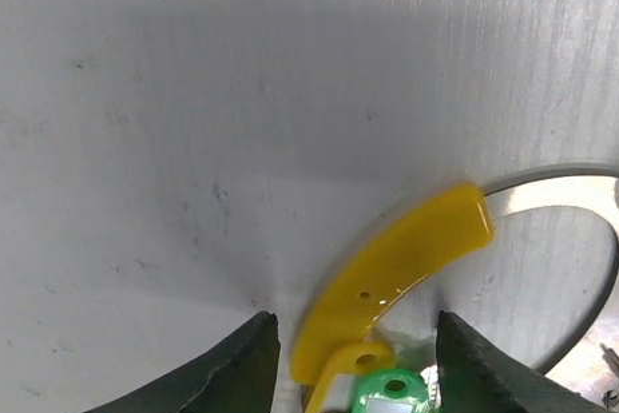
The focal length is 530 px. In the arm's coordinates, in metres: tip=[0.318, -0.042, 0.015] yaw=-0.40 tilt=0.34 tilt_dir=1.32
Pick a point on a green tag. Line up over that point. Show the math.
Green tag: at (392, 398)
Where the gripper would land: (359, 320)
Offset right in the image ≈ 0.010 m
Offset up in the image ≈ -0.024 m
Image right, in the arm's axes = (cos(yaw), sin(yaw)) = (cos(-0.40), sin(-0.40)) = (0.921, -0.389)
Image up, in the arm's axes = (-sin(yaw), cos(yaw)) = (0.389, 0.921)
Move = offset right × image right + offset up × image up = 0.010 × (0.921, -0.389) + (-0.024) × (0.389, 0.921) = (0.000, -0.026) m
New position = tip + move = (0.318, -0.042) + (0.000, -0.026) = (0.318, -0.068) m
Length of the move = √(0.000² + (-0.026)²) = 0.026 m
Lined up to begin with (within 0.02 m)? 0.026 ≥ 0.02, so no
